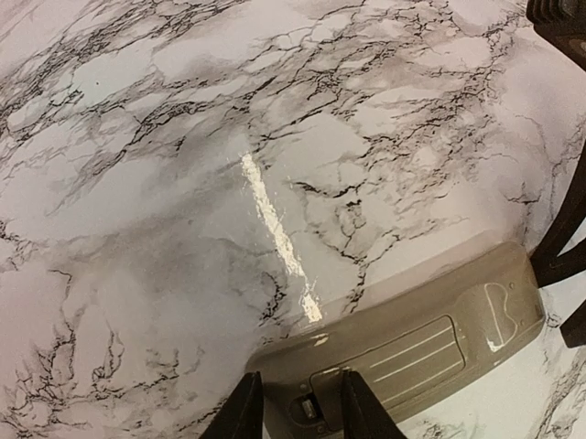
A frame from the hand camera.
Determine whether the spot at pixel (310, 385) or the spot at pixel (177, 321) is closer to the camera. spot at pixel (310, 385)
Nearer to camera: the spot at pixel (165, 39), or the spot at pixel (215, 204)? spot at pixel (215, 204)
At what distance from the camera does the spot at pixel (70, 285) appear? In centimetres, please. 11.8
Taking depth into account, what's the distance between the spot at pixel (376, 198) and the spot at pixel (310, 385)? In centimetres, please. 8.3
